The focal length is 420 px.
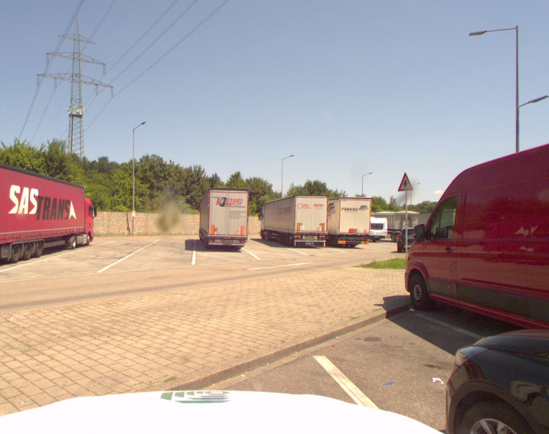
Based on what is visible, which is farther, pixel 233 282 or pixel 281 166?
pixel 281 166

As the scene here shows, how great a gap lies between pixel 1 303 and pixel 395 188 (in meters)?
14.8

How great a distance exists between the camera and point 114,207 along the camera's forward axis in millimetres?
47315

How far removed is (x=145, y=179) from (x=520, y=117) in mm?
40490

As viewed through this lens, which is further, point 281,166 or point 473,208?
point 281,166

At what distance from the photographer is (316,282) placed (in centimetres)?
1154

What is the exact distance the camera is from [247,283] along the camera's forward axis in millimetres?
10790

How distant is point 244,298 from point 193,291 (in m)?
1.34

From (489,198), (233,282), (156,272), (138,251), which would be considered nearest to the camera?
(489,198)

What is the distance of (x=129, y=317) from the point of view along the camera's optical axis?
20.8ft

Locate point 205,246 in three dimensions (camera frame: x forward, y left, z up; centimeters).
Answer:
(3131, 540, -216)

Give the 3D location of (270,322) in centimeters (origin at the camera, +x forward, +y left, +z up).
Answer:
(658, 12, -161)

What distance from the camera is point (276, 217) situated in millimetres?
39902

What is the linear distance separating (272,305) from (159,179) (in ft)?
166

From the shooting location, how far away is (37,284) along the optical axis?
425 inches

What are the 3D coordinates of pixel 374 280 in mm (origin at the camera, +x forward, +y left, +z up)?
(12318, -2568, -1729)

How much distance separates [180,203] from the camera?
56309 millimetres

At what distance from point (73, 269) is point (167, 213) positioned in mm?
38532

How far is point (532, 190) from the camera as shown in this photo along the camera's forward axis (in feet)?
19.4

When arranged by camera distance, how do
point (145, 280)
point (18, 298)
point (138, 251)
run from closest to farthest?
point (18, 298)
point (145, 280)
point (138, 251)

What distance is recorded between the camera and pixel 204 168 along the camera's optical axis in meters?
62.4

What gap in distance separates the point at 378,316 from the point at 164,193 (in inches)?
1995

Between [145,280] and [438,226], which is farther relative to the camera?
[145,280]
